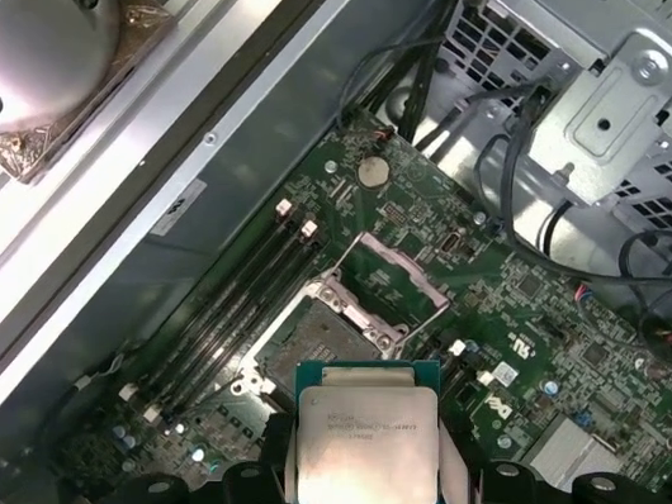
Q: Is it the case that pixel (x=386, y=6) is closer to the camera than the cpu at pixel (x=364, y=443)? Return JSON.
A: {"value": false}
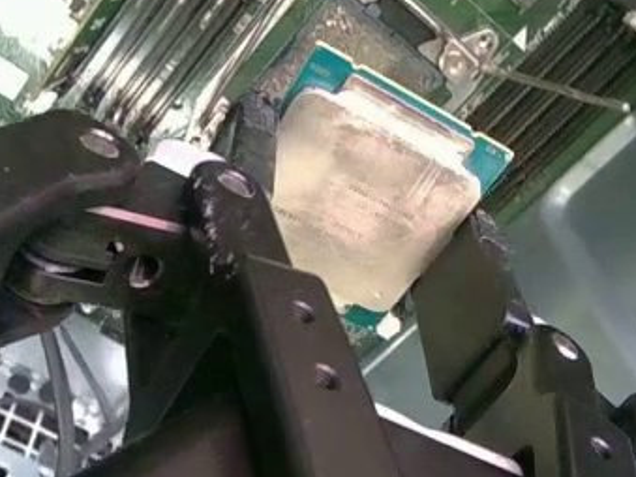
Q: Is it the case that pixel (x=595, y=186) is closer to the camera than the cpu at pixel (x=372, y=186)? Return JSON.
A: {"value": false}
